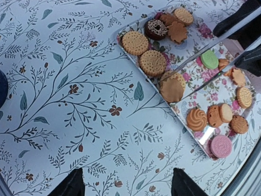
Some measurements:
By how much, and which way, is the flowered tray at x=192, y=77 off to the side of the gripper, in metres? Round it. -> 0.12 m to the right
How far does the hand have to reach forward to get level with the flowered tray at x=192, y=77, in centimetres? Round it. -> 21 cm
